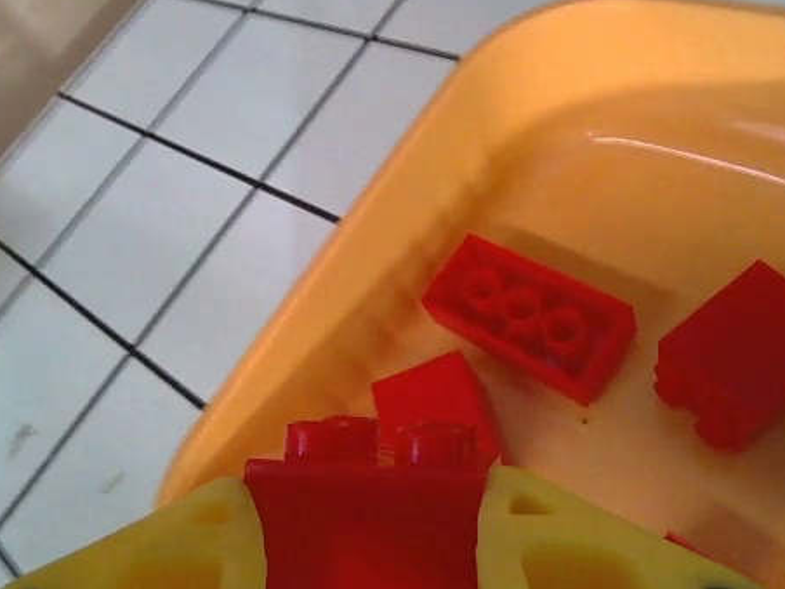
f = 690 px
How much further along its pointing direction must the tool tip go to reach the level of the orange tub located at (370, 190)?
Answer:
About 14.1 centimetres along the axis.
